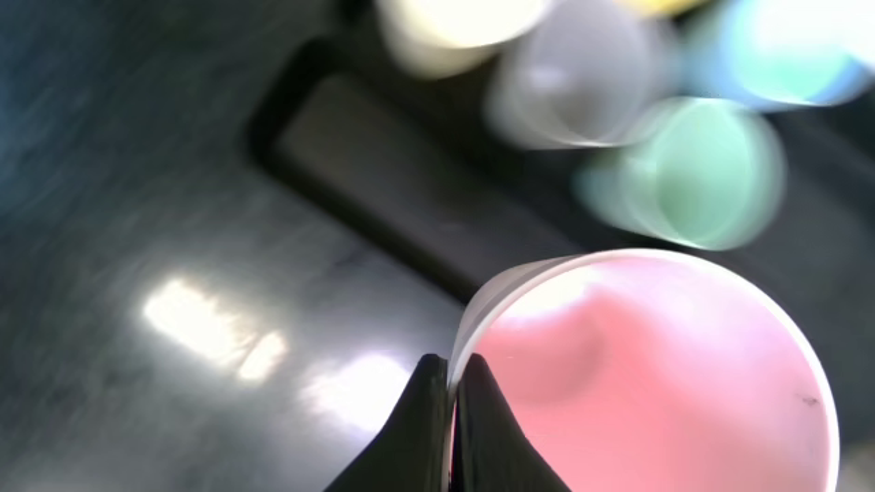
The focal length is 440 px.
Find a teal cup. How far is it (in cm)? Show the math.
Position in the image: (685, 189)
Endpoints: (664, 238), (700, 99)
Span in pixels = √((700 − 664)² + (238 − 99)²) = 144 px
Real span ≈ 7.9 cm
Distance = focal length × real span ÷ span in pixels = 440 × 7.9 ÷ 144 = 24.1 cm
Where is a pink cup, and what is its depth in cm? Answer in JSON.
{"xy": [654, 364], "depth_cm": 13.2}
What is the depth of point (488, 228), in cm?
30.4
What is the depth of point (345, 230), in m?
0.288
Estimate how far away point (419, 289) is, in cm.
29.8
